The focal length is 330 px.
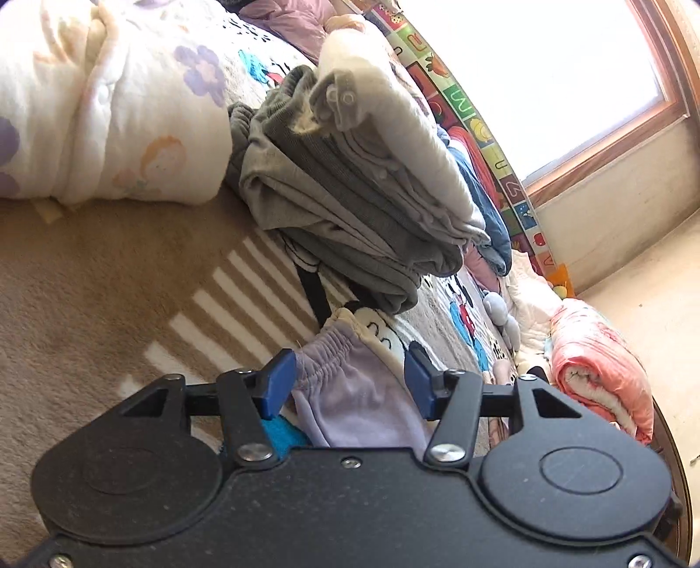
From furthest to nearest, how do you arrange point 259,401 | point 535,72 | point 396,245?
point 535,72, point 396,245, point 259,401

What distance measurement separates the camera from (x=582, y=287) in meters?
1.727

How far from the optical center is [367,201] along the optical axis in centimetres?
26.5

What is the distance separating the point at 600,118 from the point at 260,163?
2.005 meters

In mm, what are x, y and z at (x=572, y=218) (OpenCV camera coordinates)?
(1248, -354, 1508)

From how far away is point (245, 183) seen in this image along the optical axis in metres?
0.198

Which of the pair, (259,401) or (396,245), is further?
(396,245)

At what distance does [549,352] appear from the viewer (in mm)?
1063

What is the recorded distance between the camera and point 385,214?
0.283 m

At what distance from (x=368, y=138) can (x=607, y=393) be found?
3.699 feet

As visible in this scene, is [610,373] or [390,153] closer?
[390,153]

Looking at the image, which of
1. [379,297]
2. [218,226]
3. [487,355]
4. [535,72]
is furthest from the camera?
[535,72]

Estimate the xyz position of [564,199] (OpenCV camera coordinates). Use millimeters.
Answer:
(1162, -448, 1464)

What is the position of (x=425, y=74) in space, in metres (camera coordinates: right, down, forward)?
(0.330, -0.922, 1.218)

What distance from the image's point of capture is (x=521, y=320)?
1.220 metres

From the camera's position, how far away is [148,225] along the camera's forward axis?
6.11 inches

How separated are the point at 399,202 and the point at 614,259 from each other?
6.913 ft

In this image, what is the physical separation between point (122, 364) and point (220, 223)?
0.124 meters

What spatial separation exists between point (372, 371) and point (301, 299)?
7.7cm

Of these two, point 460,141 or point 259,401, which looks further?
point 460,141

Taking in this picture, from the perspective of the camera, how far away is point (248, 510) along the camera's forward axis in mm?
44

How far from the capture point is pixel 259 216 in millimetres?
217

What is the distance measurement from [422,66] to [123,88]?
1.458 m
